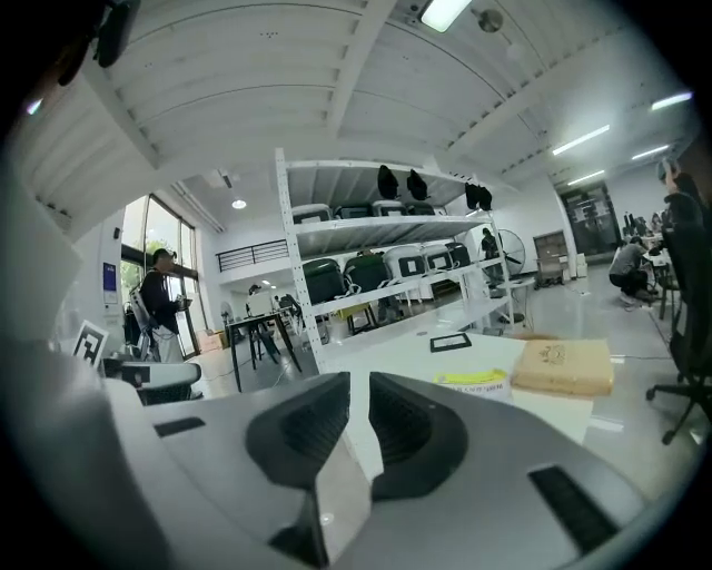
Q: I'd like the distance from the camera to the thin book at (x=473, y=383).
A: 33.1 cm
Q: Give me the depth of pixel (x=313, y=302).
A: 96.7 cm
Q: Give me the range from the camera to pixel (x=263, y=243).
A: 560.5 cm
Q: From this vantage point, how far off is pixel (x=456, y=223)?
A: 126.5 cm
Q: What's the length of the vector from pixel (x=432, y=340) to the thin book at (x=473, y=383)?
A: 33.4 cm
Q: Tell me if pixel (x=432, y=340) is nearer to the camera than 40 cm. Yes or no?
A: no
